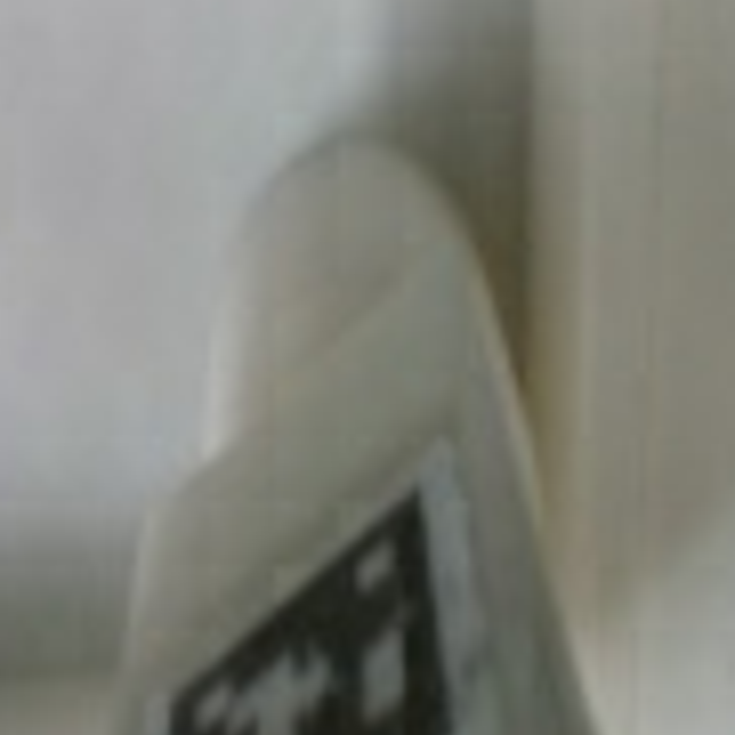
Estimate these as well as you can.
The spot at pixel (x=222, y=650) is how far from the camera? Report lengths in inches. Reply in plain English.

The spot at pixel (x=222, y=650) appears at a camera distance of 4 in.

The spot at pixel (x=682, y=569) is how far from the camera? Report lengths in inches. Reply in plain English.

The spot at pixel (x=682, y=569) appears at a camera distance of 5 in.

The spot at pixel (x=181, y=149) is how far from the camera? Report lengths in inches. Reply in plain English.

The spot at pixel (x=181, y=149) appears at a camera distance of 5 in.

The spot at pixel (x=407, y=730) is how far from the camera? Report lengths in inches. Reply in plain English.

The spot at pixel (x=407, y=730) appears at a camera distance of 3 in.

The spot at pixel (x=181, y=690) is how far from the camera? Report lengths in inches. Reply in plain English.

The spot at pixel (x=181, y=690) appears at a camera distance of 3 in.

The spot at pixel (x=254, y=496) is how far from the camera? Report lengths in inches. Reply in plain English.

The spot at pixel (x=254, y=496) appears at a camera distance of 4 in.

